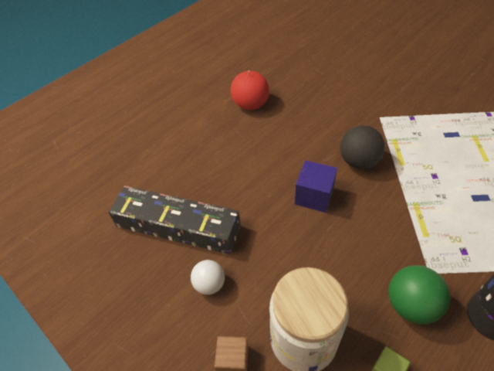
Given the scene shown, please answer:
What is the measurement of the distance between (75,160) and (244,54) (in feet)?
1.316

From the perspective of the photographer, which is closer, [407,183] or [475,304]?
[475,304]

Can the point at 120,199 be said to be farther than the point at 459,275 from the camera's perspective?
Yes

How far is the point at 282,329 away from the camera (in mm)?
395

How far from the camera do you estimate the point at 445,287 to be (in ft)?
1.499

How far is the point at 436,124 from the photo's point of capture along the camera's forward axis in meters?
0.696

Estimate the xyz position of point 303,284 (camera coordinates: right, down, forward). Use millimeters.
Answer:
(56, 98, 405)

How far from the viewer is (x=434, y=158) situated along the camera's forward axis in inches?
25.57

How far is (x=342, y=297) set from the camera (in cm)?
39.5

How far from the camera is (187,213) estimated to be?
560 millimetres

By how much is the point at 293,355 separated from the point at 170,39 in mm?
726

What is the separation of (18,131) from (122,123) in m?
0.190

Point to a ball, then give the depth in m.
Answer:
(362, 147), 0.595 m

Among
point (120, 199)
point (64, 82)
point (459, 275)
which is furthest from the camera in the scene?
point (64, 82)

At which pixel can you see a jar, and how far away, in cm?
(307, 318), 38.3 cm

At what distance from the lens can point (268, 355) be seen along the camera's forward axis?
47.7 cm

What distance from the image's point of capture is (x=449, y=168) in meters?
0.635

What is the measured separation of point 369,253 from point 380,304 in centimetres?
7.2

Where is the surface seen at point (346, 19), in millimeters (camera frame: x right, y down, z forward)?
(222, -371, 913)
